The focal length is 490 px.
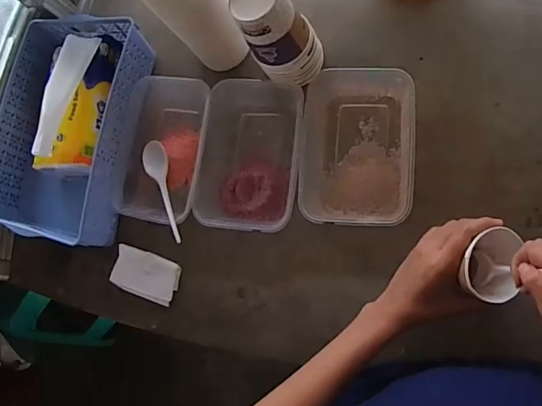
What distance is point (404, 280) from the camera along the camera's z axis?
43.6 centimetres

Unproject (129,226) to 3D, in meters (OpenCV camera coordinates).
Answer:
(-0.185, 0.033, 0.617)

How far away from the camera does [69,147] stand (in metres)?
0.59

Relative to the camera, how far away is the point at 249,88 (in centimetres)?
59.2

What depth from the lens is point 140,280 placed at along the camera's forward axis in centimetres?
58.1

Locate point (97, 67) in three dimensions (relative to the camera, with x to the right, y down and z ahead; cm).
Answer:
(-24.1, -16.6, 61.3)

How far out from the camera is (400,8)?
562mm

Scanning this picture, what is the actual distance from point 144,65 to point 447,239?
1.457 ft

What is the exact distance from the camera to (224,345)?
1.844 feet

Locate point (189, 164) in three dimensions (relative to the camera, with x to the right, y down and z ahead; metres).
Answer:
(-0.101, -0.044, 0.597)

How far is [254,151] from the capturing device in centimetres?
57.9

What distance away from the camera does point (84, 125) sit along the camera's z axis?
59.5 cm

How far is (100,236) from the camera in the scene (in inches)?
22.85

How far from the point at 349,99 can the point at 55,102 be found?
368 mm
